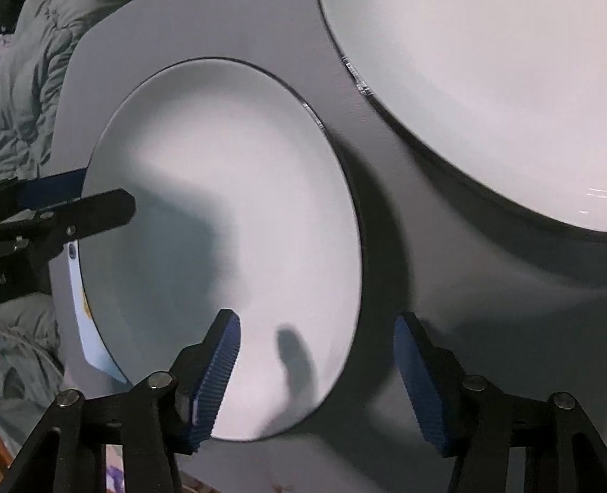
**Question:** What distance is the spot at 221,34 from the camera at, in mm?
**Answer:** 135 mm

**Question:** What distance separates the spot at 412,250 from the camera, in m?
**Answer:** 0.109 m

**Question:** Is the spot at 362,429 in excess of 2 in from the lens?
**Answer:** Yes

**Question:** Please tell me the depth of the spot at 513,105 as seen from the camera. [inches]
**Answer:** 3.3 in

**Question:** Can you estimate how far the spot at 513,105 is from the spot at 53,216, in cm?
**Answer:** 18.0 cm

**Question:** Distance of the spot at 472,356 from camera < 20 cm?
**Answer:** Yes

